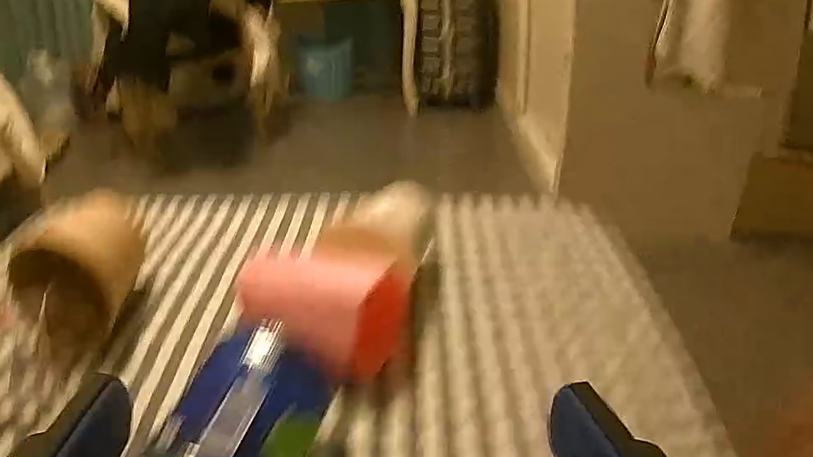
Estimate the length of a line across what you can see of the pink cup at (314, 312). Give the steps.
True size ≈ 10.1 cm
Endpoints: (241, 304), (405, 322)
Size in the image = √((405 - 241)² + (322 - 304)²) = 165 px
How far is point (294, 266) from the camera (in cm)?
31.1
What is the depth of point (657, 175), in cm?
121.5
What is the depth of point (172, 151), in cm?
211.4
